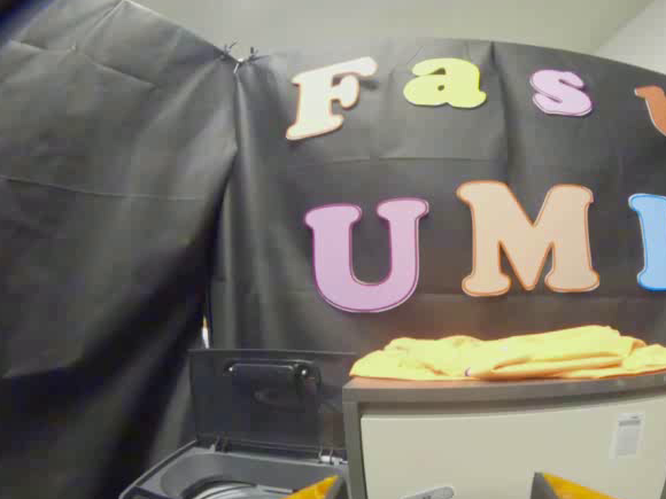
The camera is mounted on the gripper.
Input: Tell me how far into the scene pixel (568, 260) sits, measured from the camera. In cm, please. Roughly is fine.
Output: 76 cm
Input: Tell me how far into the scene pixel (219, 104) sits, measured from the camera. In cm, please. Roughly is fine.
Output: 107 cm
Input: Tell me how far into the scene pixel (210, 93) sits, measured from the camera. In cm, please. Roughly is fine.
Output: 105 cm
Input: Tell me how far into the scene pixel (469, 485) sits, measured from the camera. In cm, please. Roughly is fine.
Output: 28 cm
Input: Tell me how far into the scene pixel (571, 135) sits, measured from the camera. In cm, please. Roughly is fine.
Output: 86 cm
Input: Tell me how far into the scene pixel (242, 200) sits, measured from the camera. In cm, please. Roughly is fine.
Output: 102 cm
